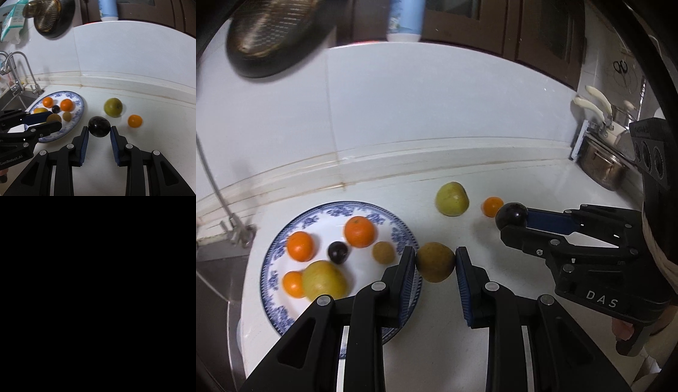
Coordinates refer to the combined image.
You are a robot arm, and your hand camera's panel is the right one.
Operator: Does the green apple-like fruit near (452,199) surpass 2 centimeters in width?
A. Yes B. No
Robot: A
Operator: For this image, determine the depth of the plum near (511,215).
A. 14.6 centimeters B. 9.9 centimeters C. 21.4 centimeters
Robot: A
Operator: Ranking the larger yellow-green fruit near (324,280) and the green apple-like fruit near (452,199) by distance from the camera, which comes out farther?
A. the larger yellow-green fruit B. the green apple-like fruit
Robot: B
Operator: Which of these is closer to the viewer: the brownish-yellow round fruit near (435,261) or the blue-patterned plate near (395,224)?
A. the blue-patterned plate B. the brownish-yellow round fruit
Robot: B
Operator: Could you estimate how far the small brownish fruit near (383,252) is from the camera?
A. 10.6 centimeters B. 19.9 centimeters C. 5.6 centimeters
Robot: B
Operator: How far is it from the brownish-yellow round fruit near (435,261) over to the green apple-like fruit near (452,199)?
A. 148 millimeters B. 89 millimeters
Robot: A
